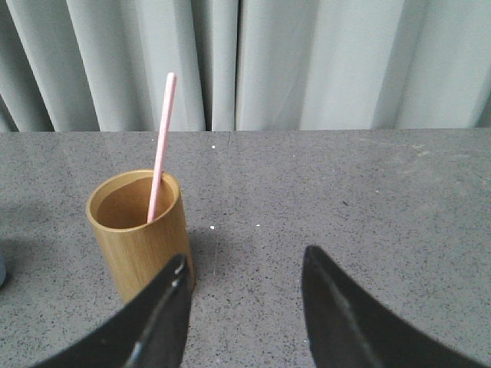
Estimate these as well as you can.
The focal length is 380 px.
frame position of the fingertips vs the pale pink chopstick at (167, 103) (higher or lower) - lower
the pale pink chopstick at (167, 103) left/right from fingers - 7.4 cm left
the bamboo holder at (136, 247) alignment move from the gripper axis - 9.1 cm left, then 9.3 cm down
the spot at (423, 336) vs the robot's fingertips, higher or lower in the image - lower
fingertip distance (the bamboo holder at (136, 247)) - 21.5 cm
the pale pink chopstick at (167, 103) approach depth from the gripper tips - 24.7 cm
